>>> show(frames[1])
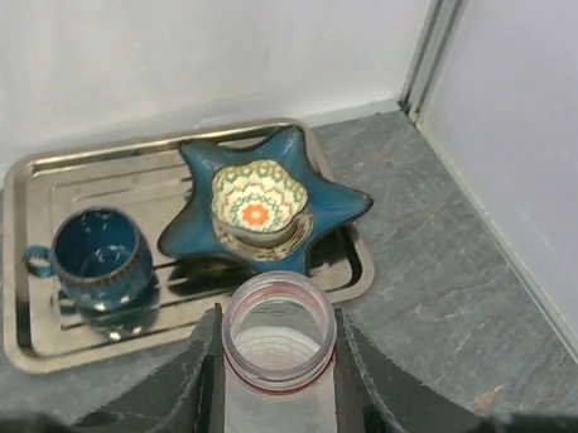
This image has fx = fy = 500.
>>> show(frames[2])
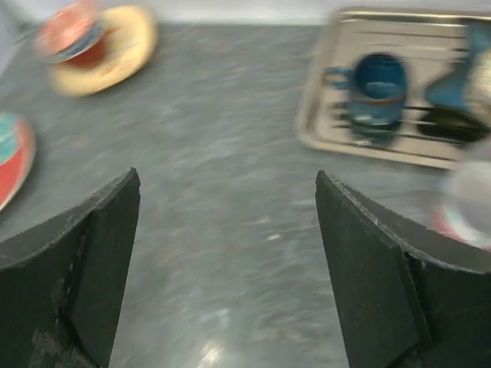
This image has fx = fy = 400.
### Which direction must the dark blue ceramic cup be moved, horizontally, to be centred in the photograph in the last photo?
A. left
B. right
A

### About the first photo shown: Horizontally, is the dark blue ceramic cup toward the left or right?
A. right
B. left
B

